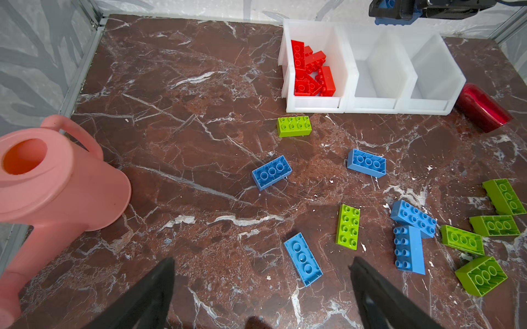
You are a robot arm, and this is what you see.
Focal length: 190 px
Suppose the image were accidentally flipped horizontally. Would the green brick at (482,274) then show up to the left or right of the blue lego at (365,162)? left
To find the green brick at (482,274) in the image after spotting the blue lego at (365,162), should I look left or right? right
